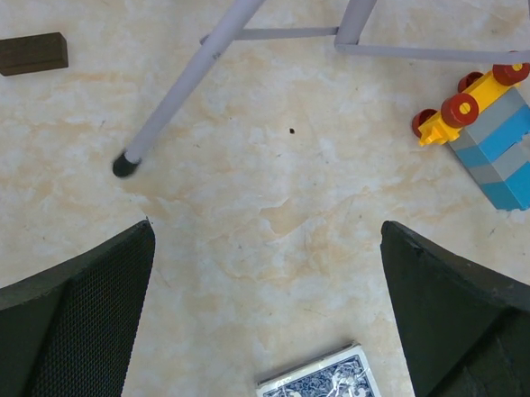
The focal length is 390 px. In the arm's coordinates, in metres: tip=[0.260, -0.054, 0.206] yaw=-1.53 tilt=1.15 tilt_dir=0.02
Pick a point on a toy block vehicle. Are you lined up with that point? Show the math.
Toy block vehicle: pixel (488, 131)
Where the gripper would land, going straight down: (255, 264)
Error right in the picture: about 0.194 m
Error up in the picture: about 0.108 m
Picture right, in the arm's axes = (cos(yaw), sin(yaw)) = (cos(-1.53), sin(-1.53)) = (0.041, -0.999)
Picture up, in the arm's axes = (-sin(yaw), cos(yaw)) = (0.999, 0.041)
Move = error right * picture right + error up * picture up = 0.194 * (0.041, -0.999) + 0.108 * (0.999, 0.041) = (0.116, -0.189) m
New position = tip + move = (0.260, -0.054) + (0.116, -0.189) = (0.376, -0.243) m
Distance to move = sqrt(0.116^2 + (-0.189)^2) = 0.222 m
Lined up (within 0.02 m)? 0.222 >= 0.02, so no
